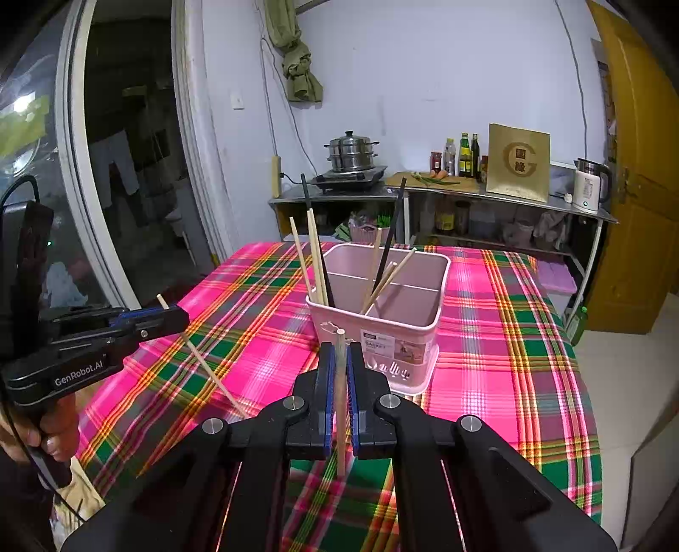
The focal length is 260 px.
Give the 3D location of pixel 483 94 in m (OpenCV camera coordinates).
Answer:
(0.808, -1.061, 0.988)

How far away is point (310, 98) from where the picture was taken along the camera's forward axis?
4.444 feet

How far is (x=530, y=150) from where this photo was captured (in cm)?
73.6

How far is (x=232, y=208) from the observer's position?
1.173 meters

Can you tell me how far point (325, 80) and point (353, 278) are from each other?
5.393 feet

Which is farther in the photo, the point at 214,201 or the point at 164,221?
the point at 164,221

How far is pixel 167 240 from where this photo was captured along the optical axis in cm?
266.6

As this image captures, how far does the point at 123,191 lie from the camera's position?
6.293 feet

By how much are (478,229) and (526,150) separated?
61.1cm

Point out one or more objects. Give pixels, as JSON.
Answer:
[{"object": "white kettle", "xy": [587, 189]}]

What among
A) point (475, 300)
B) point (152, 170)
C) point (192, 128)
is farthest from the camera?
point (152, 170)

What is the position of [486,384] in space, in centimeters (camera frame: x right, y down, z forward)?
(18.5, 12.4, 27.2)

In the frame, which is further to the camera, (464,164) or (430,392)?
(464,164)

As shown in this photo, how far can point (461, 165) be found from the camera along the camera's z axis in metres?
1.244

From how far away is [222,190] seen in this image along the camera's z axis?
1.120m

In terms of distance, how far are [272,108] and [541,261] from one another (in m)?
1.754

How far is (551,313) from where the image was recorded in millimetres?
341

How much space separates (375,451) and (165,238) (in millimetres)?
3386
